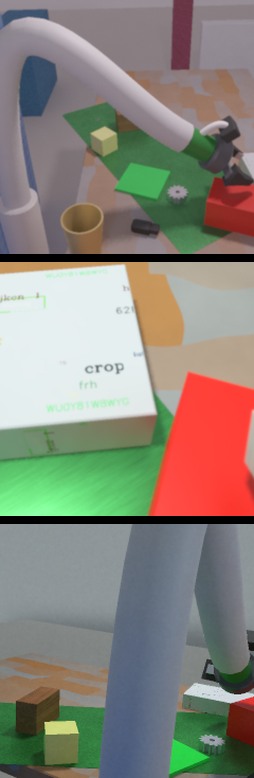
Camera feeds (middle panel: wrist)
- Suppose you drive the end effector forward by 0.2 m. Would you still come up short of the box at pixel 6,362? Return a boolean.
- False
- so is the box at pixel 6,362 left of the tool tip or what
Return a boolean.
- True
